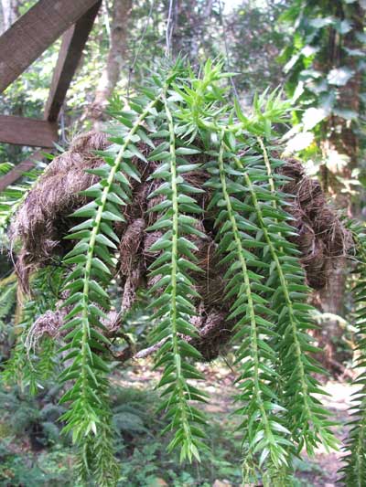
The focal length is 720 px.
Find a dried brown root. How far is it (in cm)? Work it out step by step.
Location: (138, 242)
Endpoints: (17, 215), (344, 253)
Apparent size = √((344 − 17)² + (253 − 215)²) = 329 px
Actual size ≈ 48.0 cm
Distance from the camera = focal length × actual size / apparent size = 720 × 48.0 / 329 = 105.0 cm
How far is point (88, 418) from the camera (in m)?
0.793
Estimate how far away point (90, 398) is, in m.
0.810
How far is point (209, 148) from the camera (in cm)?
93.6
